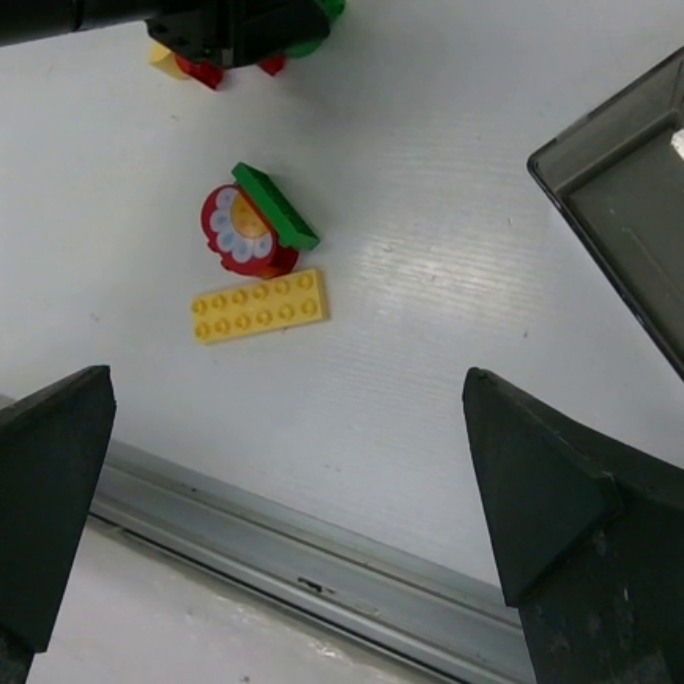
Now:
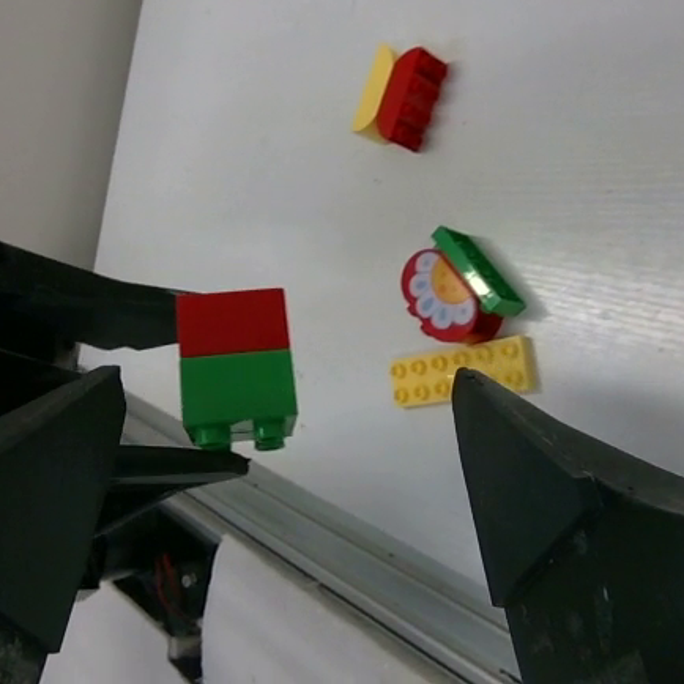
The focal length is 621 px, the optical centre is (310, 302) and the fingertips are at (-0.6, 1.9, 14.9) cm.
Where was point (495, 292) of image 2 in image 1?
[293, 227]
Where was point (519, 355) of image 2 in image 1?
[313, 287]
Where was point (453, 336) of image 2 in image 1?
[252, 270]
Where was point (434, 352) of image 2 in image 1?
[234, 286]
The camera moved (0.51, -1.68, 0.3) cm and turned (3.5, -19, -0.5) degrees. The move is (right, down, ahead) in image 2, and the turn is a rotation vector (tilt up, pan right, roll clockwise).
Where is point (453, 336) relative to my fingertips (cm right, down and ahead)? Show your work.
In image 1: (252, 270)
Lens distortion: small
With the camera's turn undone = (252, 270) rotated by (-3.5, 19, 0.5) degrees = (461, 308)
Parallax in y = 308 - 336 = -28 px
Pixels from centre = 308 - 302 = 6 px
Depth = (focal length · move down - pixels from centre · move ahead) / parallax = (621 · (-1.68) - 6 · 0.3) / (-28) = (-1043.28 - 1.8) / (-28) = -1045.08 / (-28) = 37.3 cm
Right of the camera = (x - centre x) · depth / focal length = (453 - 310) · 37.3 / 621 = 8.6 cm
Down from the camera = (y - centre y) · depth / focal length = (336 - 302) · 37.3 / 621 = 2.0 cm
From the fingertips = (right, down, depth) - fingertips = (8.6, 2.0, 37.3) - (-0.6, 1.9, 14.9) = (9.2, 0.1, 22.4) cm
Is that point where the fingertips would close? no
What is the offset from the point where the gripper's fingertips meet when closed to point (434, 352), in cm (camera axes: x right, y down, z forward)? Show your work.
In image 1: (234, 286)
Lens distortion: small
With the camera's turn undone = (234, 286) rotated by (-3.5, 19, 0.5) degrees = (442, 325)
Parallax in y = 325 - 352 = -27 px
Pixels from centre = 325 - 302 = 23 px
Depth = (focal length · move down - pixels from centre · move ahead) / parallax = (621 · (-1.68) - 23 · 0.3) / (-27) = (-1043.28 - 6.9) / (-27) = -1050.18 / (-27) = 38.9 cm
Right of the camera = (x - centre x) · depth / focal length = (434 - 310) · 38.9 / 621 = 7.8 cm
Down from the camera = (y - centre y) · depth / focal length = (352 - 302) · 38.9 / 621 = 3.1 cm
From the fingertips = (right, down, depth) - fingertips = (7.8, 3.1, 38.9) - (-0.6, 1.9, 14.9) = (8.4, 1.2, 24.0) cm
Is that point where the fingertips would close? no
